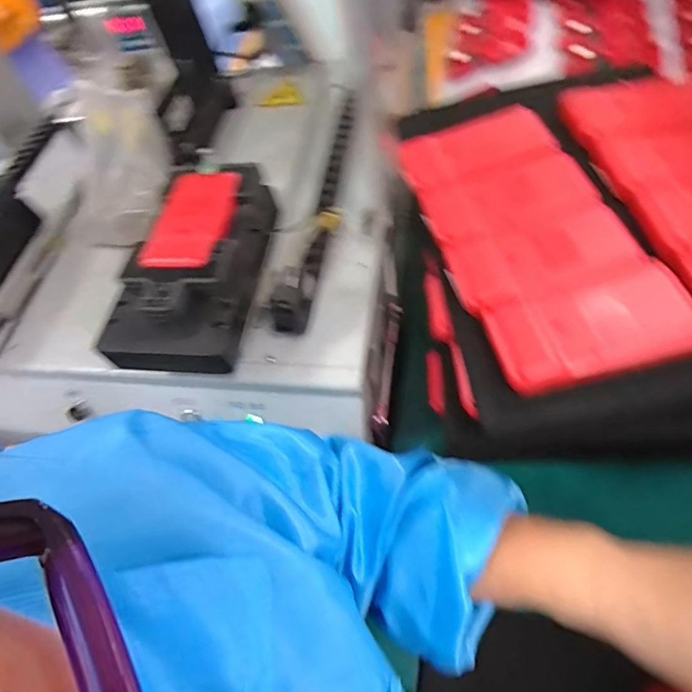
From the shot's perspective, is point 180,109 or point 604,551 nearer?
point 604,551

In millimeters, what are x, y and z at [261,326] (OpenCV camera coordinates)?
(-84, -20, 454)

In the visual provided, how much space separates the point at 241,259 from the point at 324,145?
0.27 m

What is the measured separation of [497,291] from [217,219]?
257 mm

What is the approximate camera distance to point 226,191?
0.43 metres

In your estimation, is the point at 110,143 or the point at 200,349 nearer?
the point at 200,349

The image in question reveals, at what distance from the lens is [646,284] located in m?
0.30

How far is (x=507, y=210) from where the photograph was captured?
13.88 inches

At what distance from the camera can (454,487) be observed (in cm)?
34.4

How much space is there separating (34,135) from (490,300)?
76.1 centimetres

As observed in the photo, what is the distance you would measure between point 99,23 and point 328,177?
0.903 ft

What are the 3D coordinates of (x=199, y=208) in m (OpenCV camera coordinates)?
(-0.139, -0.131, 0.432)

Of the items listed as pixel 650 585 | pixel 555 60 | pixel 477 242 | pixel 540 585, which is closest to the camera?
pixel 650 585

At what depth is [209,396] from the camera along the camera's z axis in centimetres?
45.5

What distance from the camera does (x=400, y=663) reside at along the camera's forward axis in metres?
0.37

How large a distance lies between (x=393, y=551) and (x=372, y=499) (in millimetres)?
41

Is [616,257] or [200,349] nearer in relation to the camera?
[616,257]

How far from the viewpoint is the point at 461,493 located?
33.9 cm

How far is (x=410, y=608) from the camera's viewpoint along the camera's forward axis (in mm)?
330

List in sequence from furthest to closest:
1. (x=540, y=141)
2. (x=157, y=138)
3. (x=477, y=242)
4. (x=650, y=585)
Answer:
1. (x=157, y=138)
2. (x=540, y=141)
3. (x=477, y=242)
4. (x=650, y=585)

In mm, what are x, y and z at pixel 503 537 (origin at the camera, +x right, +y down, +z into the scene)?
(107, 131, 311)

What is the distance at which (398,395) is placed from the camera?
48.5 centimetres

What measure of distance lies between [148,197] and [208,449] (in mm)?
337
